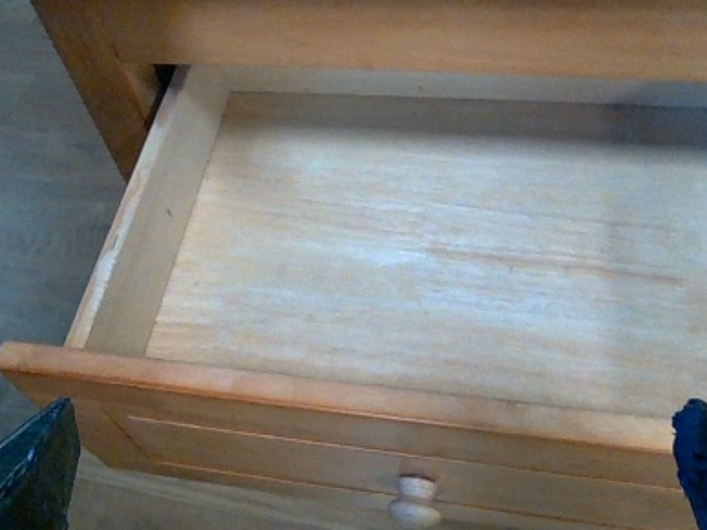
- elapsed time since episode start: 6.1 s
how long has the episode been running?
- It has been running for 6.1 s.
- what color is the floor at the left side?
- The floor on the left looks grey.
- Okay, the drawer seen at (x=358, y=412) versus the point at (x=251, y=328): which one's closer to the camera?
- the drawer seen at (x=358, y=412)
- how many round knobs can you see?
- Just one
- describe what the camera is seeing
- The view looks down at a piece of wooden furniture with a compartment pulled out and nothing inside it. There is a round knob on the front, and dark gripper tips poke in at the lower left and right edges.
